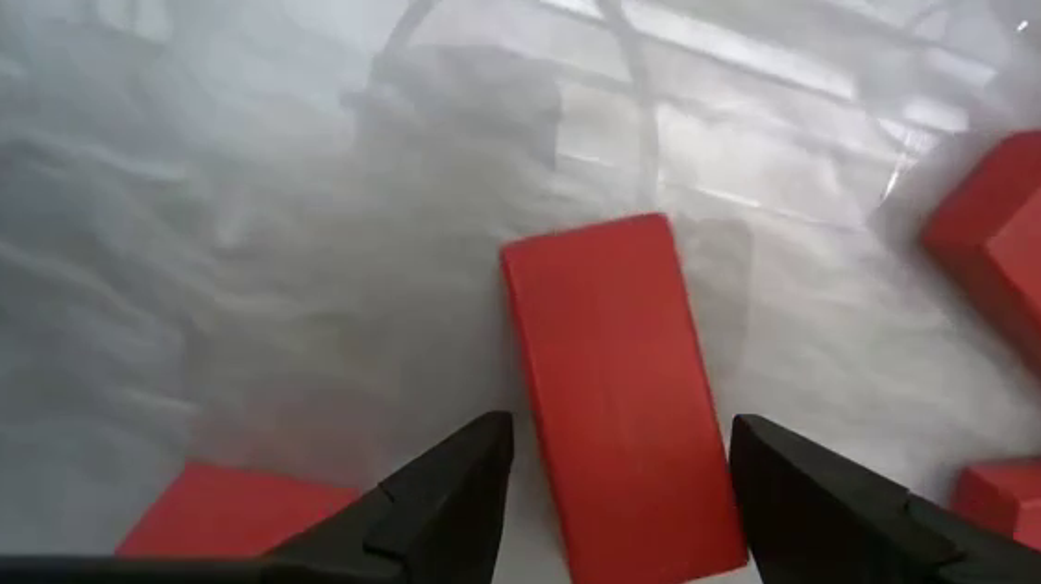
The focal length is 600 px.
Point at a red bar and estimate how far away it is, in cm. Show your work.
Position in the image: (622, 401)
Edge pixels: (534, 429), (711, 387)
Size in the image = sqrt((711 - 534)^2 + (429 - 387)^2) = 182 px
Real size: about 2.9 cm
Depth = focal length * real size / size in the image = 600 * 2.9 / 182 = 9.6 cm
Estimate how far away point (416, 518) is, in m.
0.067
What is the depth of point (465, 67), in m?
0.089
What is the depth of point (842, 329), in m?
0.112
